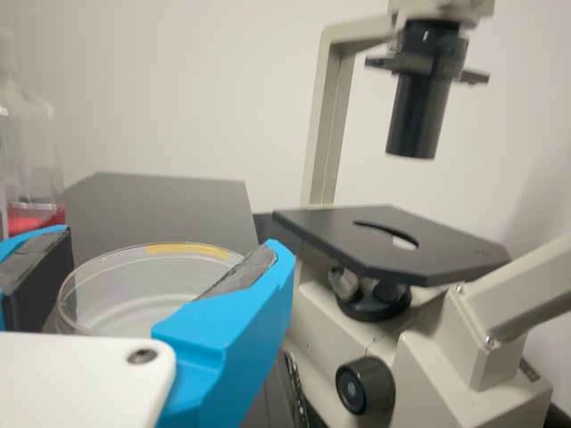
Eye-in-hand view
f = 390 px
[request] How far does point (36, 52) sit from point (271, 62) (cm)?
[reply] Approximately 58.6 centimetres
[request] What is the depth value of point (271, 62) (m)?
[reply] Approximately 1.057 metres
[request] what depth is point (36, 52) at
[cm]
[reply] Approximately 97.2 centimetres
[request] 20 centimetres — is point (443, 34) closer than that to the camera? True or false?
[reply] False
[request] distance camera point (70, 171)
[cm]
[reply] Approximately 107.6 centimetres
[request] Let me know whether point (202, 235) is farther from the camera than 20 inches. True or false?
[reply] False
